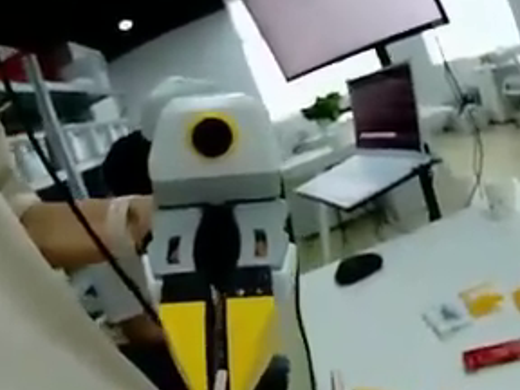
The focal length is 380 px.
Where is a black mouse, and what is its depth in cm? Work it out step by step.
Location: (356, 266)
Opposite edges: (334, 278), (380, 256)
Apparent size = √((380 - 334)² + (278 - 256)²) = 51 px
Physical size ≈ 10.0 cm
Distance from the camera = focal length × physical size / apparent size = 380 × 10.0 / 51 = 74.5 cm
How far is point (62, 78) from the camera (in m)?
2.74
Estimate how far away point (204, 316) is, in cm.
15.9
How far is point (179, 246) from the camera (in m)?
0.20
